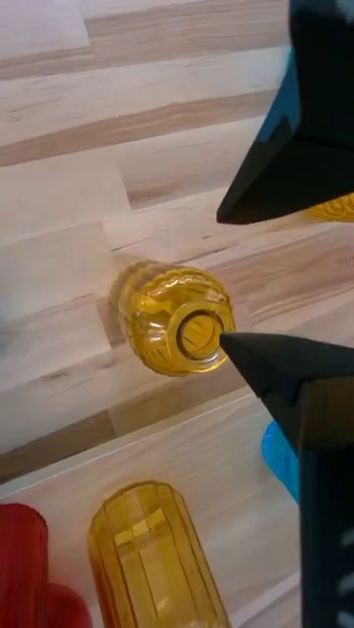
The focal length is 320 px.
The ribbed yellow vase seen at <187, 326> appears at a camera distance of 15.0 cm.
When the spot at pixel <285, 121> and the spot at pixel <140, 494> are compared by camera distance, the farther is the spot at pixel <140, 494>.
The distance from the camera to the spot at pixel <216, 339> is 15.6 cm.
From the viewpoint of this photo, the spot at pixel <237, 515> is 25.2 cm away.
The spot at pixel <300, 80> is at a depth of 4.8 cm.
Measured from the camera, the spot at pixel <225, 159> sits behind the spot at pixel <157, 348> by 8.7 cm.
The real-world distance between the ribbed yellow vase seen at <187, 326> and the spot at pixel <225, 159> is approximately 15.5 cm.
